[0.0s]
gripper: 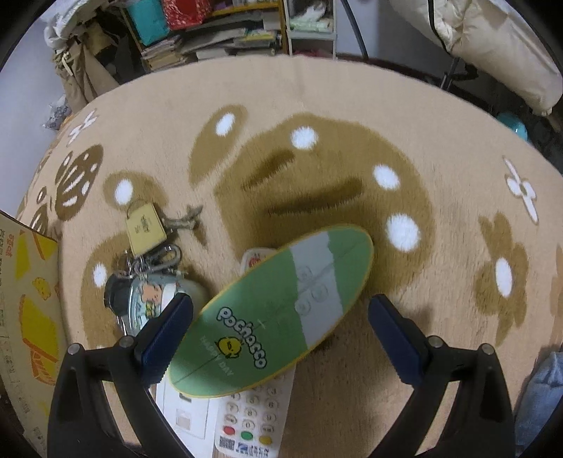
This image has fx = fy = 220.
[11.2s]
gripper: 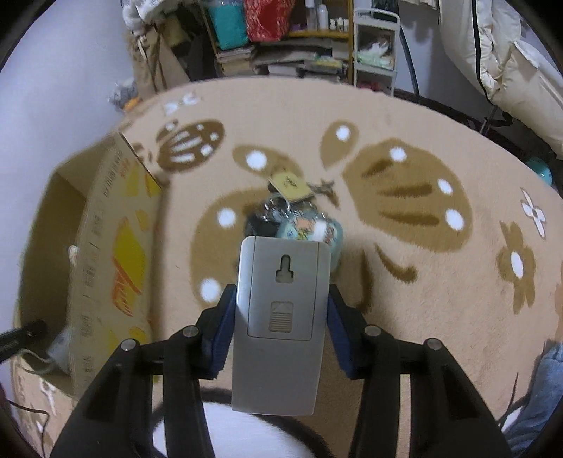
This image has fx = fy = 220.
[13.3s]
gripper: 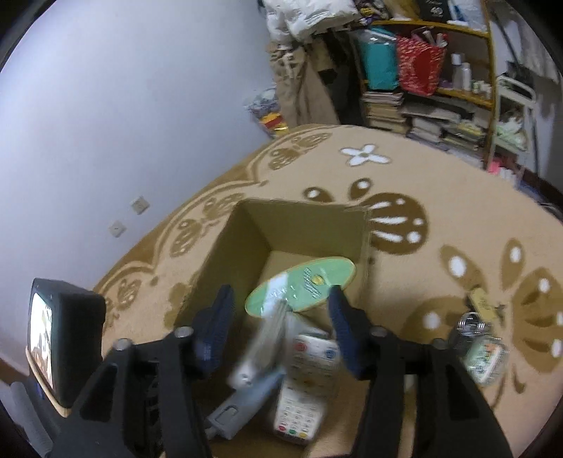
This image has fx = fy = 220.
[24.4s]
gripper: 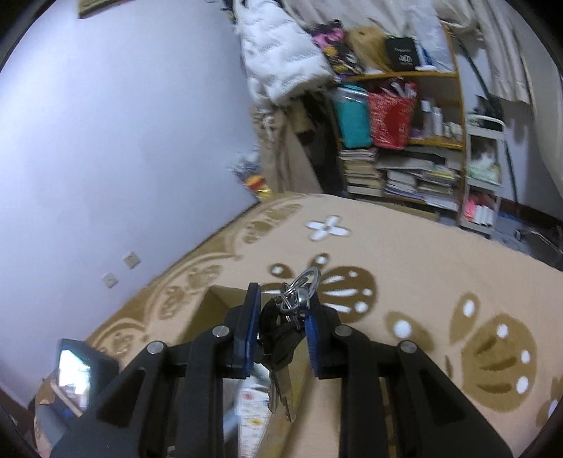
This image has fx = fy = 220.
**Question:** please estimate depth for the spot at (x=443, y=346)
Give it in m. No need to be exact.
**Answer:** about 0.21 metres

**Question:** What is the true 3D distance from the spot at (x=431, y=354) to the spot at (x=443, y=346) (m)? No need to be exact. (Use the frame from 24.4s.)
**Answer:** about 0.02 metres

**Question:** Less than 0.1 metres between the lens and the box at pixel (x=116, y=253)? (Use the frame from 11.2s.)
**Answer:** no

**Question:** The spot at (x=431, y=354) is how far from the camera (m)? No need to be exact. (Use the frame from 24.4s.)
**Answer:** about 0.21 metres

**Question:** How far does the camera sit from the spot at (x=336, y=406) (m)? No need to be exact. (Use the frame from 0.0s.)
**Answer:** about 0.10 metres

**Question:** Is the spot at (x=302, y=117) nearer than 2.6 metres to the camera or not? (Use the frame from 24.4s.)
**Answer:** yes

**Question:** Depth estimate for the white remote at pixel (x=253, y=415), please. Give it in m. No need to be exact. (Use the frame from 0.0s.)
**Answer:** about 0.09 metres

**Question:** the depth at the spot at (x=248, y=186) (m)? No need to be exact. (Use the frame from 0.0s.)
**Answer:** about 0.16 metres

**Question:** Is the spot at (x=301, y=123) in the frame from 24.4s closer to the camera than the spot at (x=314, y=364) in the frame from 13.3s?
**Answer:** no

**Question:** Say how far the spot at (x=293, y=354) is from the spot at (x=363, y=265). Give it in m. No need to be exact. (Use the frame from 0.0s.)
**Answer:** about 0.06 metres

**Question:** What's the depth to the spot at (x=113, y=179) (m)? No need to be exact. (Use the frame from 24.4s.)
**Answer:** about 0.92 metres

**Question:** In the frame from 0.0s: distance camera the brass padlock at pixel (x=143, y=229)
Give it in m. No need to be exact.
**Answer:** about 0.14 metres

